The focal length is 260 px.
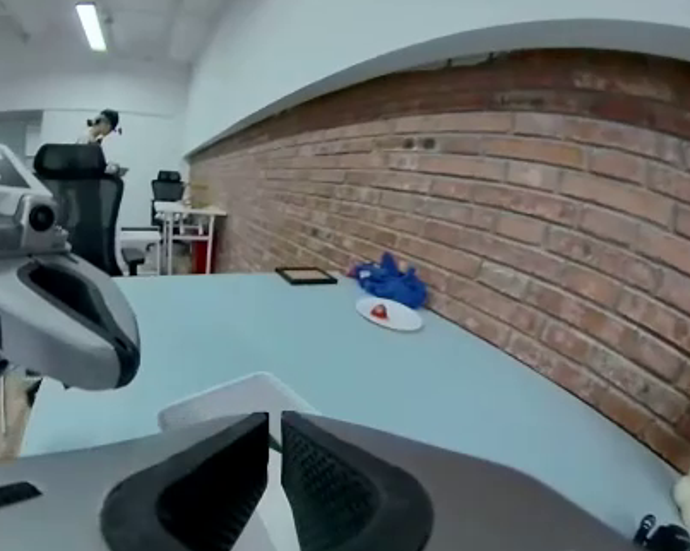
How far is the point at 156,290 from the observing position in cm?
44.4

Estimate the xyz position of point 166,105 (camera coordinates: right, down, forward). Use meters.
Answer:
(-2.553, -2.732, 2.951)

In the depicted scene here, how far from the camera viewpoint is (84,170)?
0.736 meters

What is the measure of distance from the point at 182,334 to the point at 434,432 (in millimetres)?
377

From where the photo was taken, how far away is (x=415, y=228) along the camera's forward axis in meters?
0.763

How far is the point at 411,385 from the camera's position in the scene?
1.237ft

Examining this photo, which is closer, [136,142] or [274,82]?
[274,82]

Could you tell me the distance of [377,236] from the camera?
869 millimetres

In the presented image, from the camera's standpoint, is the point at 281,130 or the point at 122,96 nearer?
the point at 281,130

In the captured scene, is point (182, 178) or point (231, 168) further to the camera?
point (182, 178)

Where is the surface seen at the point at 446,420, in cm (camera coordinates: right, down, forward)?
(14.2, 18.7, 32.2)

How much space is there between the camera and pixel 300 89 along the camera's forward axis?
93.6 centimetres

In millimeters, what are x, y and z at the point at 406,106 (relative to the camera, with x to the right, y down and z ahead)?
(212, -515, 748)

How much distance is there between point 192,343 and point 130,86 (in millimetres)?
4743

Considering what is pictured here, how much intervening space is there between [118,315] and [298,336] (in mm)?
341

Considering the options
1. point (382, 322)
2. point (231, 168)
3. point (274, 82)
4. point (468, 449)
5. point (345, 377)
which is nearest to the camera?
point (468, 449)

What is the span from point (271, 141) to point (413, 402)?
5.045ft

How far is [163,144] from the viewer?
10.053ft

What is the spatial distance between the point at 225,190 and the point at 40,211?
2.339 meters

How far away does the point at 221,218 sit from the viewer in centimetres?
218.9

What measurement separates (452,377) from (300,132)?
3.991 ft

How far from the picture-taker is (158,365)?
0.257m

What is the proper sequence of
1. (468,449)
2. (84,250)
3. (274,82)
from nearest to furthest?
(468,449), (84,250), (274,82)
